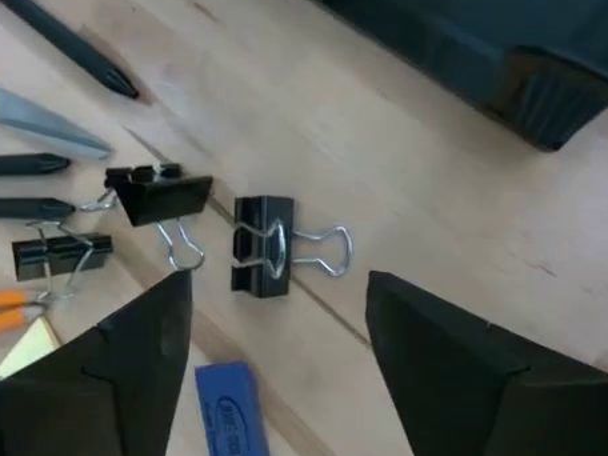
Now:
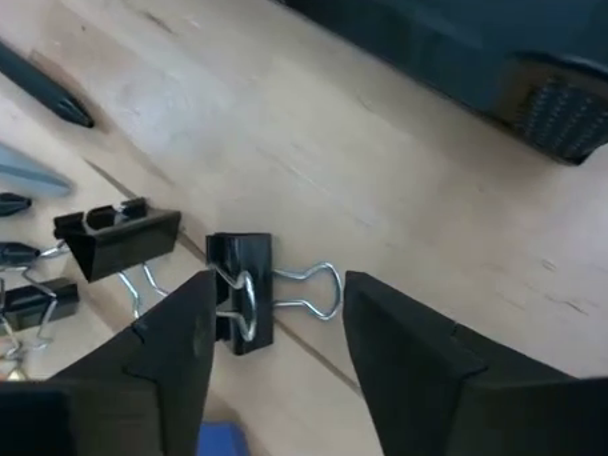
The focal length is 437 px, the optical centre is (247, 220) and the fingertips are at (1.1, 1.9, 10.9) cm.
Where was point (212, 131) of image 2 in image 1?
[246, 108]
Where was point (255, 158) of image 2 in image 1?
[283, 133]
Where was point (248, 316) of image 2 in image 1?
[276, 259]
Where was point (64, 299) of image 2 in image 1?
[100, 248]
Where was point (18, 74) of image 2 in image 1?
[66, 45]
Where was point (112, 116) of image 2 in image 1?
[154, 90]
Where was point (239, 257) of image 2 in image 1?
[267, 215]
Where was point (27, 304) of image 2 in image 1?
[68, 249]
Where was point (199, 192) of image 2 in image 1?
[230, 161]
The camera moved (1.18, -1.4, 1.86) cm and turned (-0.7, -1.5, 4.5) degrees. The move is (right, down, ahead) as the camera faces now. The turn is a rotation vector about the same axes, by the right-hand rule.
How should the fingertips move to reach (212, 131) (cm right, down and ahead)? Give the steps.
Same point in image 1: (246, 108)
Lens distortion: small
Corrected for the turn = (246, 108) rotated by (0.7, 1.5, -4.5) degrees = (248, 102)
Disparity in x = 248 - 212 = 36 px
Pixels from centre = 248 - 247 = 1 px
Depth = (focal length × move right - pixels from centre × move ahead) / disparity = (437 × 1.18 - 1 × 1.86) / 36 = (515.66 - 1.86) / 36 = 513.8 / 36 = 14.3 cm
Right of the camera = (x - centre x) × depth / focal length = (212 - 247) × 14.3 / 437 = -1.1 cm
Down from the camera = (y - centre y) × depth / focal length = (131 - 220) × 14.3 / 437 = -2.9 cm
Offset = (right, down, depth) - fingertips = (-1.1, -2.9, 14.3) - (1.1, 1.9, 10.9) = (-2.2, -4.8, 3.4) cm
Between the fingers? no
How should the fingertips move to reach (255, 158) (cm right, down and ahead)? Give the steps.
Same point in image 1: (283, 133)
Lens distortion: small
Corrected for the turn = (283, 133) rotated by (0.7, 1.5, -4.5) degrees = (287, 124)
Disparity in y = 124 - 158 = -34 px
Pixels from centre = 124 - 220 = -96 px
Depth = (focal length × move down - pixels from centre × move ahead) / disparity = (437 × (-1.4) - (-96) × 1.86) / (-34) = (-611.8 - (-178.56)) / (-34) = -433.24 / (-34) = 12.7 cm
Right of the camera = (x - centre x) × depth / focal length = (255 - 247) × 12.7 / 437 = 0.2 cm
Down from the camera = (y - centre y) × depth / focal length = (158 - 220) × 12.7 / 437 = -1.8 cm
Offset = (right, down, depth) - fingertips = (0.2, -1.8, 12.7) - (1.1, 1.9, 10.9) = (-0.9, -3.7, 1.8) cm
Between the fingers? no
